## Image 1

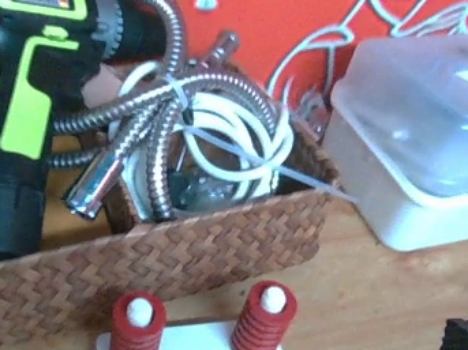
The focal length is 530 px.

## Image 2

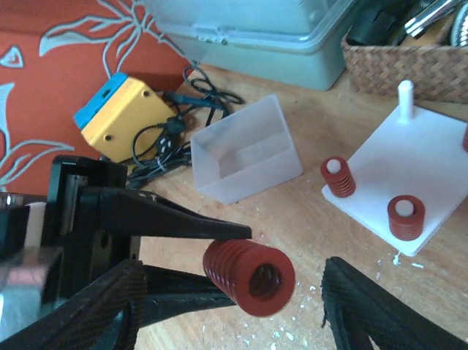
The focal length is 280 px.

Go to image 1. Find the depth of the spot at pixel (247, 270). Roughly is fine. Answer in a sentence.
The distance between the lens and the spot at pixel (247, 270) is 39cm.
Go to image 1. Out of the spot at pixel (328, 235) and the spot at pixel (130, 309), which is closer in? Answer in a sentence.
Of the spot at pixel (328, 235) and the spot at pixel (130, 309), nearest the camera position is the spot at pixel (130, 309).
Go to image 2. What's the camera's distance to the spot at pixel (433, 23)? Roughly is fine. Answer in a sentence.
The camera is separated from the spot at pixel (433, 23) by 31cm.
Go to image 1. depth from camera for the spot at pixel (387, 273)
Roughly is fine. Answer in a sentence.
The camera sees the spot at pixel (387, 273) at a depth of 45cm.
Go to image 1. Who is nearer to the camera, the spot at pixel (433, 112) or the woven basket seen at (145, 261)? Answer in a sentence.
Looking at the spot at pixel (433, 112) and the woven basket seen at (145, 261), the camera sits closer to the woven basket seen at (145, 261).
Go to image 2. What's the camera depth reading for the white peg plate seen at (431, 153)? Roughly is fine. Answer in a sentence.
The z-distance from the camera to the white peg plate seen at (431, 153) is 32cm.
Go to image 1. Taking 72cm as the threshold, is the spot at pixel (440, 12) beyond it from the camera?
No
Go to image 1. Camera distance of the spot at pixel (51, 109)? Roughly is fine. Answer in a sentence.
The spot at pixel (51, 109) has a depth from the camera of 32cm.
